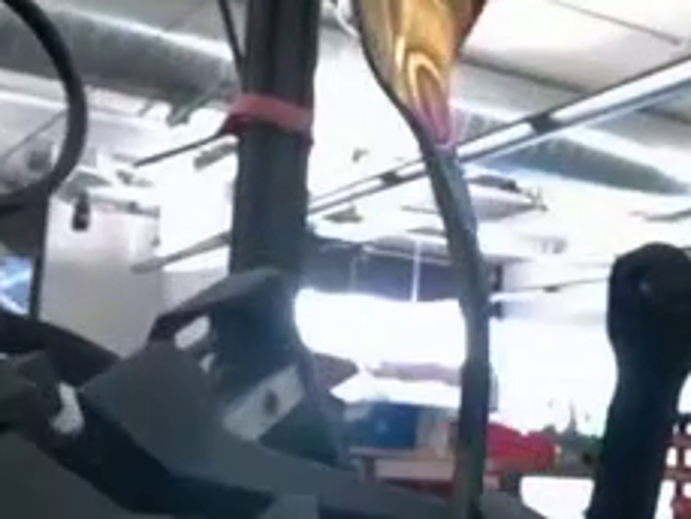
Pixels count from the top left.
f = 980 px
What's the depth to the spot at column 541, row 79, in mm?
Roughly 4781 mm.
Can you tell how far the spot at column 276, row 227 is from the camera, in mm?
Around 564 mm.
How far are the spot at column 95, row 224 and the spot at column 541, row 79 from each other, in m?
~2.251 m
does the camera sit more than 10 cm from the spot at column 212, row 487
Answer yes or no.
Yes.
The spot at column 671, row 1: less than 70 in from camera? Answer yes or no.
No.
